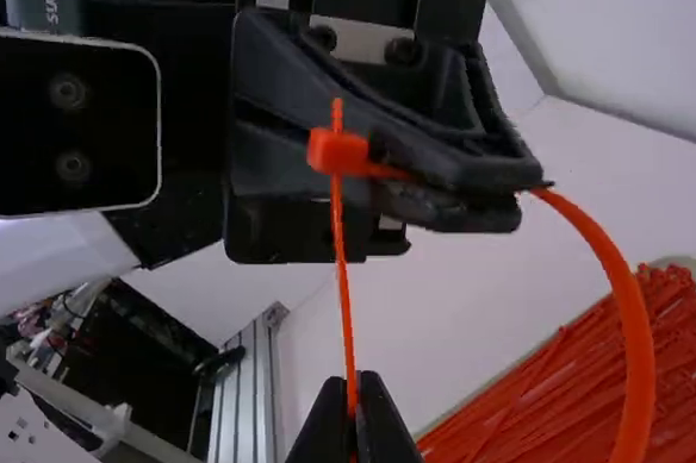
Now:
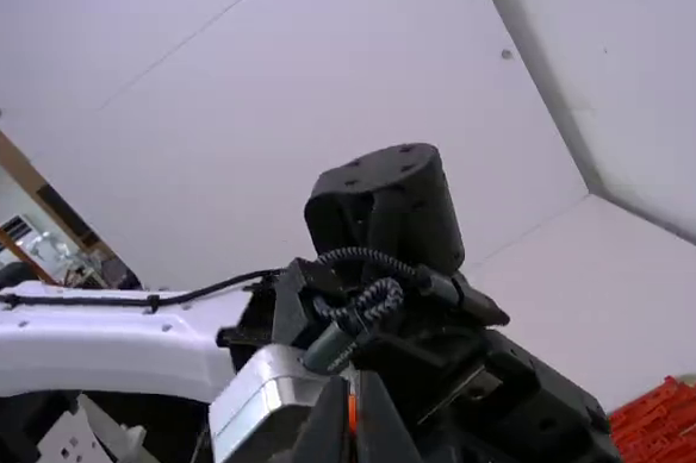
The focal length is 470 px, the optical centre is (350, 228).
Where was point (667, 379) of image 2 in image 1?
[641, 266]
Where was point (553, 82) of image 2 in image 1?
out of view
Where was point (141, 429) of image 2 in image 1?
[126, 406]
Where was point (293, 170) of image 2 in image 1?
hidden
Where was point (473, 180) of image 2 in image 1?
hidden
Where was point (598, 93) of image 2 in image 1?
out of view
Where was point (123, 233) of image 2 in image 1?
hidden
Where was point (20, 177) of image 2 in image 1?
out of view
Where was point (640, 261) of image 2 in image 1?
[602, 154]
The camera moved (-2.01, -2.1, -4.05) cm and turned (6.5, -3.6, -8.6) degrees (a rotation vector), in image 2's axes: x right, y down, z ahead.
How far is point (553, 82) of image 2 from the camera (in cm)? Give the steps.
Match in image 1: out of view, so can't triangulate
Depth ~ 78.6 cm
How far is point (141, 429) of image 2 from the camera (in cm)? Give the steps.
Match in image 1: (126, 406)
Lens distortion: small
With the camera's turn undone = (126, 406) rotated by (-6.5, 3.6, 8.6) degrees = (124, 429)
Parallax in x = 124 - 141 = -17 px
Pixels from centre = 124 - 350 = -226 px
Depth = (focal length * move right - pixels from centre * move ahead) / parallax = (470 * (-2.01) - (-226) * (-4.05)) / (-17) = (-944.7 - 915.3) / (-17) = -1860 / (-17) = 109.4 cm
